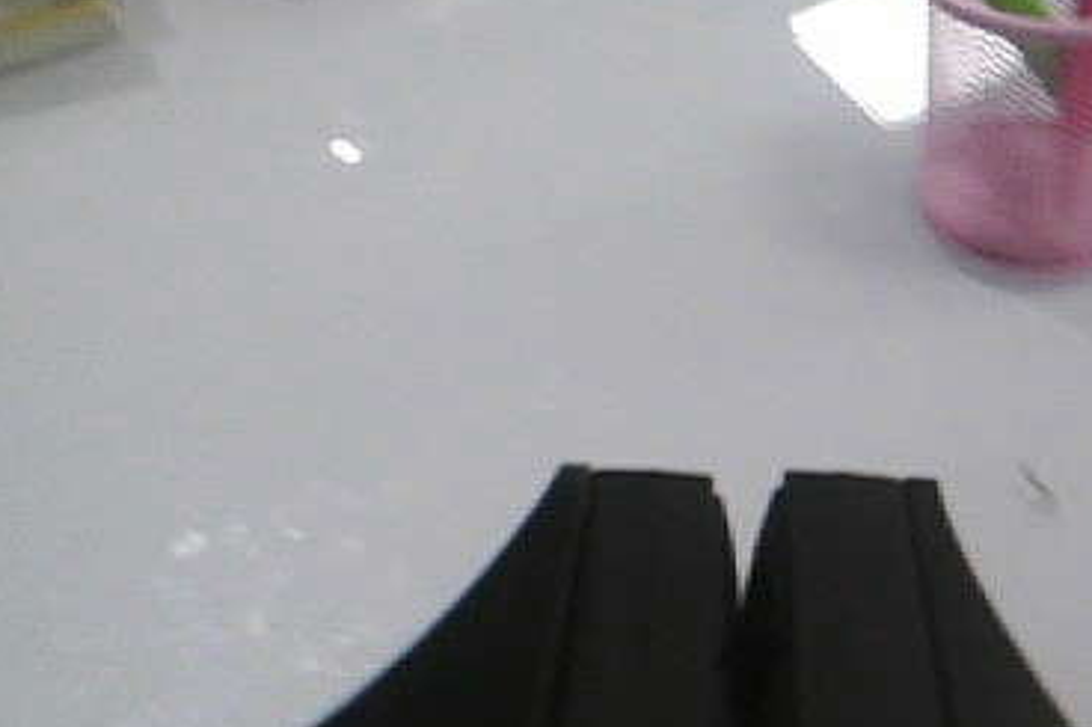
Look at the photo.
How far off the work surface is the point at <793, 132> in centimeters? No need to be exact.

0 centimetres.

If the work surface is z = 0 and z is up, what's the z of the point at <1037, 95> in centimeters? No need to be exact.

7 centimetres.

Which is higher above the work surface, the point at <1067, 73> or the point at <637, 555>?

The point at <637, 555>.

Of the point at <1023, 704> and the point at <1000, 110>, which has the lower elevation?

The point at <1000, 110>.

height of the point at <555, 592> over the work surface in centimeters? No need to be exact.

26 centimetres.

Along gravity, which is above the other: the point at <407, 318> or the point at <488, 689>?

The point at <488, 689>.

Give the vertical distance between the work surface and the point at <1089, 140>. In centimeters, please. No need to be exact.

6 centimetres.

